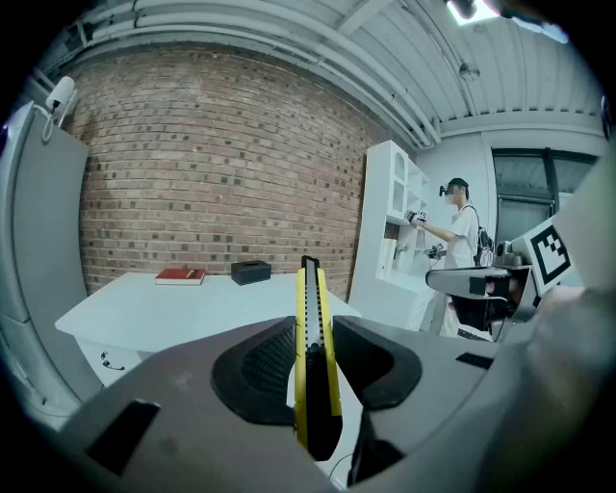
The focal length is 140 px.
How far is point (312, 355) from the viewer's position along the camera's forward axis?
0.09 m

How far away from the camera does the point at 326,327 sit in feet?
0.33

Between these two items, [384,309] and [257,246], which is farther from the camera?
[384,309]

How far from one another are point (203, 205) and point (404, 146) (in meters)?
2.51

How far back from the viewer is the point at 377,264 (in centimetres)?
110.1

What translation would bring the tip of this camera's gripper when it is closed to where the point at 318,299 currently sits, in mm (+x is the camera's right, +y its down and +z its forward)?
(-2, -10, 5)

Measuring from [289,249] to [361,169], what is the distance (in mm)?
1022

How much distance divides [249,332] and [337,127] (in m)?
1.48

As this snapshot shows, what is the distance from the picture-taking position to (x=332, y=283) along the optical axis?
1.31 meters

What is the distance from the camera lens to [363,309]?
1197mm

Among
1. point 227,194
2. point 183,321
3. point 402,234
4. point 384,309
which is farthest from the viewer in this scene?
point 402,234

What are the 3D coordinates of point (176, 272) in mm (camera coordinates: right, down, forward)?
(-739, 138, 630)

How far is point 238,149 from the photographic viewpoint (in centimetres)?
73.0

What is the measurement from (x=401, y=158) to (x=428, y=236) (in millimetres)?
1042

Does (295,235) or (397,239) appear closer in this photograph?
(295,235)

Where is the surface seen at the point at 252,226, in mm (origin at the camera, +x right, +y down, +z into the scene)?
(-363, -127, 872)

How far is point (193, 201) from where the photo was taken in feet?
2.19

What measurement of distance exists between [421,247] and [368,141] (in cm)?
138.4

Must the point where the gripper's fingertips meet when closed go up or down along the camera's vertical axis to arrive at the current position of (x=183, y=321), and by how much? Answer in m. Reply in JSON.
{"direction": "down", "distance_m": 0.201}

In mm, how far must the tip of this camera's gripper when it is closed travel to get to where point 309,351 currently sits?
30

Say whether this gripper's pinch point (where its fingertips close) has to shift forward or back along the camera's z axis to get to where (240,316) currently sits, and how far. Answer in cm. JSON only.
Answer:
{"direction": "forward", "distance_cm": 36.8}

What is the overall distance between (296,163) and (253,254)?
2.290 ft

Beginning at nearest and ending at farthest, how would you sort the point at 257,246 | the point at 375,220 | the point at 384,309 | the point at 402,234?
the point at 257,246, the point at 384,309, the point at 375,220, the point at 402,234

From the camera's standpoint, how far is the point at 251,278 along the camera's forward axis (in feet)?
2.49

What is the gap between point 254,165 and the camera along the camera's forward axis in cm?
80.2

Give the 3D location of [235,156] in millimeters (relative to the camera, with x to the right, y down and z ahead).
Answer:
(-449, -543, 732)
